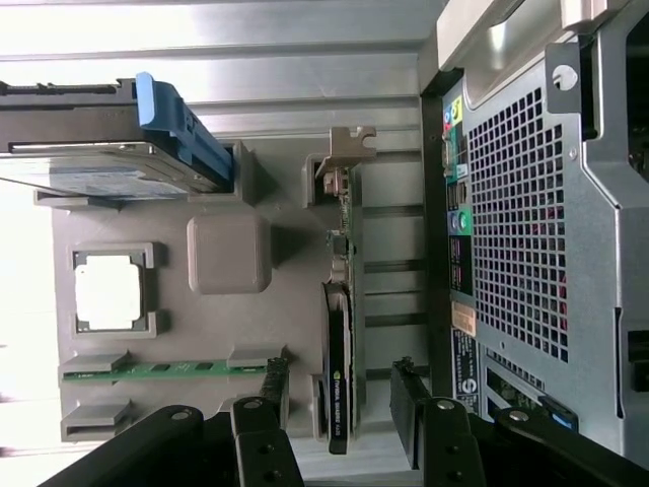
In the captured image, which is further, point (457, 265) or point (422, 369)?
point (422, 369)

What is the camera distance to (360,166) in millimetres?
289

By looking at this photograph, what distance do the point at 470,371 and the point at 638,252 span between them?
174 mm

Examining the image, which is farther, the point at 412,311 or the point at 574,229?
the point at 412,311

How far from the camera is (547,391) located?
16.5cm

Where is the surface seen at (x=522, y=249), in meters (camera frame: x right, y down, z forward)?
(0.091, 0.000, 0.181)

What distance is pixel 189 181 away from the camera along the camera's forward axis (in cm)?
20.3

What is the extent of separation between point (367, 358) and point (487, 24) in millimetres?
219

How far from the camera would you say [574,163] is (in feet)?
0.47

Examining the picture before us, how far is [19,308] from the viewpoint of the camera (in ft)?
0.94

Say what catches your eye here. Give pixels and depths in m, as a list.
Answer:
- computer case [517,222]: 0.184 m
- holder tray [228,324]: 0.284 m
- gpu [338,396]: 0.213 m
- silvery metal bracket [346,152]: 0.163 m

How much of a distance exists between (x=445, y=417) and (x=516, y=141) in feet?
0.45

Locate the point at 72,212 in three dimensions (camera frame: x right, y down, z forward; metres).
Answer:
(-0.175, -0.025, 0.276)

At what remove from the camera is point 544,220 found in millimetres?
163

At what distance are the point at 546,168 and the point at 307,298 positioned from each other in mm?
176

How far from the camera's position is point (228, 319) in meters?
0.28

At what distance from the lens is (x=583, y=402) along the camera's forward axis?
0.469 feet
